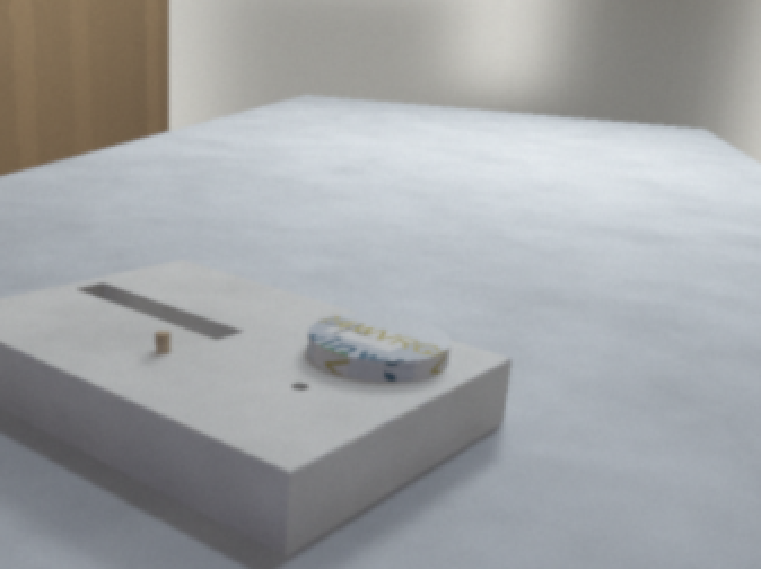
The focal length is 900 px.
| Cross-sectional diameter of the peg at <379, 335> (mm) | 45 |
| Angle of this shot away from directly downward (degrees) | 74 |
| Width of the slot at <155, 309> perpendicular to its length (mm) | 13 |
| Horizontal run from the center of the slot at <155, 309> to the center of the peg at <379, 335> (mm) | 83 |
